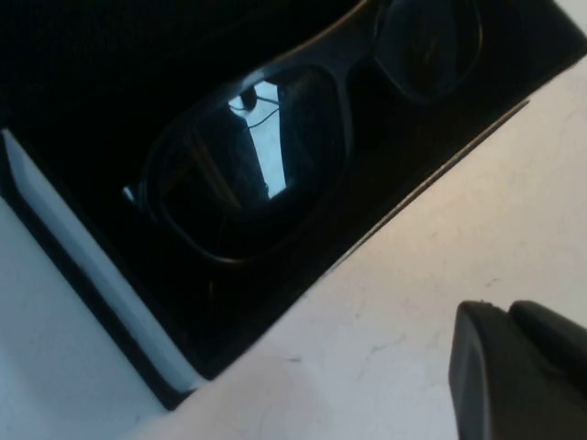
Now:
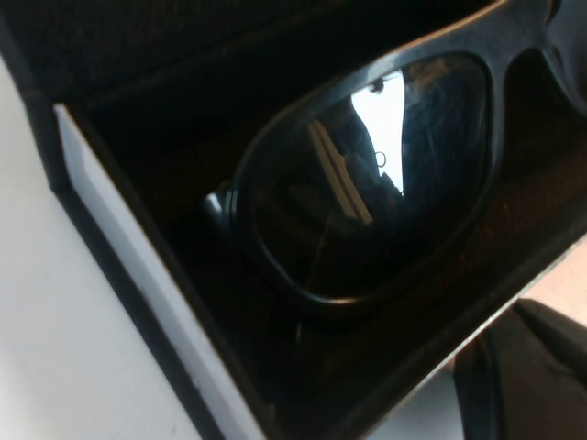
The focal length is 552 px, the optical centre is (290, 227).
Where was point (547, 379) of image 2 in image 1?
on the gripper
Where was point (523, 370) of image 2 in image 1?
on the gripper
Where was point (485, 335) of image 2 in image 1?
on the gripper
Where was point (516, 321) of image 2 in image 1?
on the gripper
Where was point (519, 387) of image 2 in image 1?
on the gripper
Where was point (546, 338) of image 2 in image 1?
on the gripper
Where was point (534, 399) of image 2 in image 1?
on the gripper
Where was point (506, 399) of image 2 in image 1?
on the gripper
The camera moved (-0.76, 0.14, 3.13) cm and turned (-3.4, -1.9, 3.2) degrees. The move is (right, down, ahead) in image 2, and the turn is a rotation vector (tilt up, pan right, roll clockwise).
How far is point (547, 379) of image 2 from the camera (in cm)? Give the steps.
Match in image 1: it moves with the camera, so can't triangulate
Depth by eye ≈ 7.4 cm
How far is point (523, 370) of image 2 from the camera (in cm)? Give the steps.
Match in image 1: it moves with the camera, so can't triangulate
Depth by eye ≈ 7.6 cm
